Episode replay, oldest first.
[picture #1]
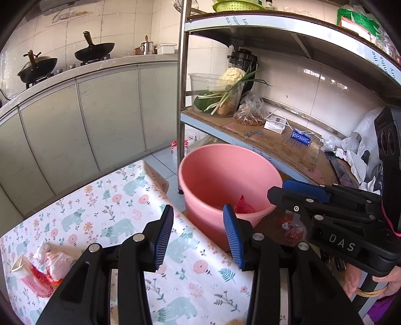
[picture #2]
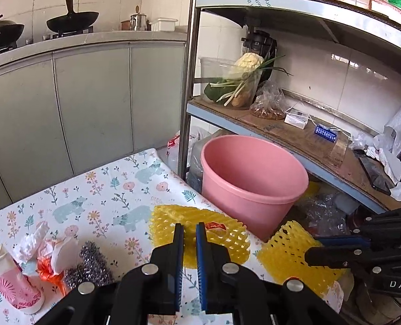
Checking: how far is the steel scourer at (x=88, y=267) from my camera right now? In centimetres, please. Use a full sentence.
The steel scourer at (x=88, y=267) lies at roughly 17.5 cm from the camera.
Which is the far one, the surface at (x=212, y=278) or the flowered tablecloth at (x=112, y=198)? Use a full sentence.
Checking the surface at (x=212, y=278) against the flowered tablecloth at (x=112, y=198), the farther from the camera turns out to be the flowered tablecloth at (x=112, y=198).
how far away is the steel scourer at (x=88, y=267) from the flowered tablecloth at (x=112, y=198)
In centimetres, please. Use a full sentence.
The vector from the flowered tablecloth at (x=112, y=198) to the steel scourer at (x=88, y=267) has a length of 15.5 cm.
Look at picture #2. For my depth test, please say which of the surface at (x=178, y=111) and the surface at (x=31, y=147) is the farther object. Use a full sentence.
From the camera's viewpoint, the farther of the surface at (x=178, y=111) and the surface at (x=31, y=147) is the surface at (x=178, y=111).
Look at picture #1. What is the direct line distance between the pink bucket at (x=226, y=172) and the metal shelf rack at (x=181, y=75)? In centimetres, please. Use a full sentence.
distance from the pink bucket at (x=226, y=172) to the metal shelf rack at (x=181, y=75) is roughly 41.3 cm
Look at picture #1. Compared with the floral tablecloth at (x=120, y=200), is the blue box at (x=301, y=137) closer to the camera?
nope
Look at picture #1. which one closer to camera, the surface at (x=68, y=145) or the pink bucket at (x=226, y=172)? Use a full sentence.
In the comparison between the surface at (x=68, y=145) and the pink bucket at (x=226, y=172), the closer to the camera is the pink bucket at (x=226, y=172).
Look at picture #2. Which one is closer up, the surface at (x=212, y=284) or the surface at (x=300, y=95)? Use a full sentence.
Between the surface at (x=300, y=95) and the surface at (x=212, y=284), the nearer to the camera turns out to be the surface at (x=212, y=284).
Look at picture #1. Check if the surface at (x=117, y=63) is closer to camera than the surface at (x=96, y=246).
nope
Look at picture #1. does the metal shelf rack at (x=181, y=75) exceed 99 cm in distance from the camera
nope
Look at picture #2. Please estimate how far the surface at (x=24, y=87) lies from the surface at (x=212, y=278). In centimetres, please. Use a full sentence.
In the real scene, the surface at (x=24, y=87) and the surface at (x=212, y=278) are separated by 97.7 cm, point to point.
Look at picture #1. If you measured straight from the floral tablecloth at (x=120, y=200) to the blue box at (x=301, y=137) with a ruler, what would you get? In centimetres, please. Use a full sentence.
The 3D distance between the floral tablecloth at (x=120, y=200) and the blue box at (x=301, y=137) comes to 55.7 cm.
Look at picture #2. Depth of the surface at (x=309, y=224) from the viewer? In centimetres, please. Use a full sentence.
From the lens, the surface at (x=309, y=224) is about 70.7 cm away.
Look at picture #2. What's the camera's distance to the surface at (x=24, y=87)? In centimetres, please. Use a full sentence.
The distance between the lens and the surface at (x=24, y=87) is 59.0 cm.
